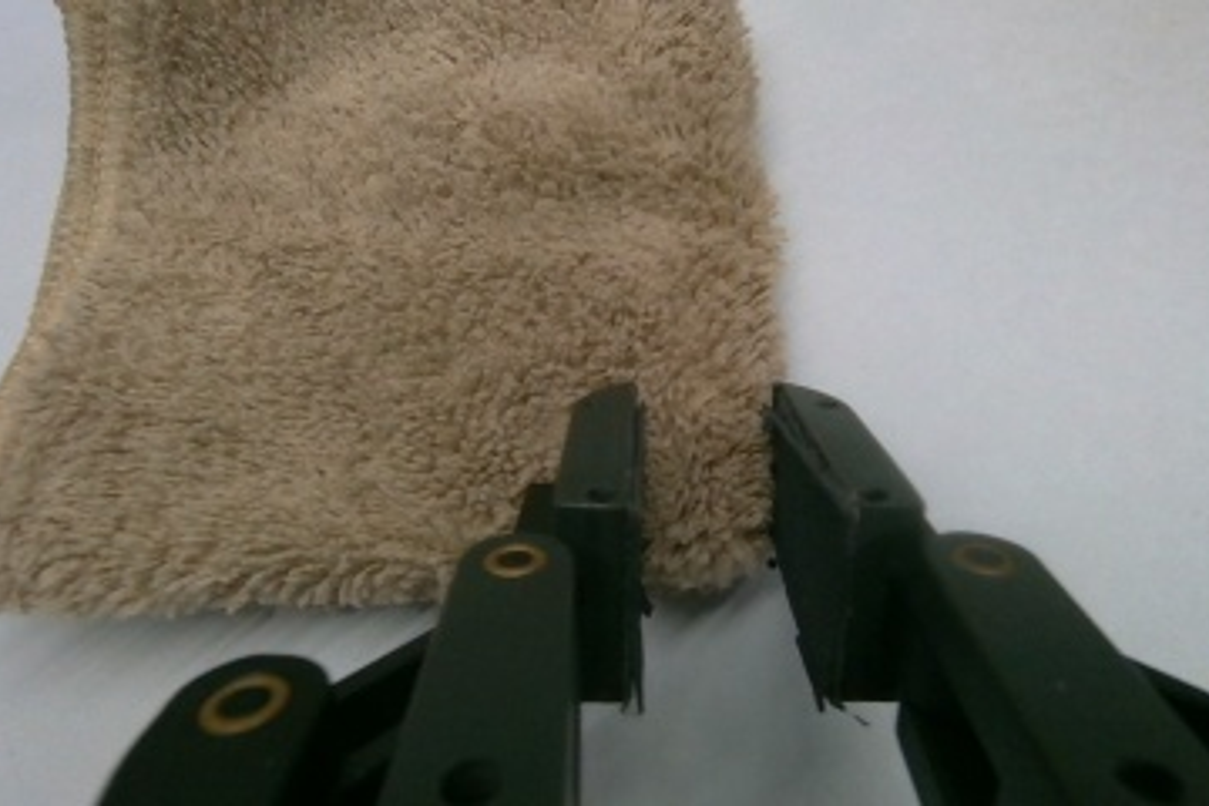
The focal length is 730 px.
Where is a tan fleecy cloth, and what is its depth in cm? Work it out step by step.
Position in the image: (404, 283)
Edge pixels: (35, 308), (777, 308)
Size in pixels = 777 − 35 = 742 px
Physical size ≈ 10.9 cm
Distance from the camera = focal length × physical size / size in pixels = 730 × 10.9 / 742 = 10.7 cm
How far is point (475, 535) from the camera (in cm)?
9.3
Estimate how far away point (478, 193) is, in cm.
11.8
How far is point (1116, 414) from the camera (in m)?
0.122
